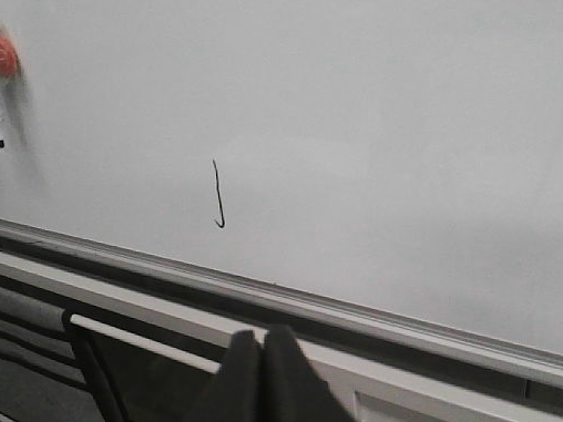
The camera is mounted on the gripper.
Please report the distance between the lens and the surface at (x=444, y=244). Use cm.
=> Approximately 28.4 centimetres.
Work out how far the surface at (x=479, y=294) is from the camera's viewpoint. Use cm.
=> I'd estimate 29.0 centimetres.
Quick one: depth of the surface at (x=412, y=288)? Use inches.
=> 12.1 inches from the camera.
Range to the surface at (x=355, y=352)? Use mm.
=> 365 millimetres from the camera.
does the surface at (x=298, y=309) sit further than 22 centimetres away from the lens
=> yes
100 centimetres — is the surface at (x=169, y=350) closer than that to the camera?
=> yes
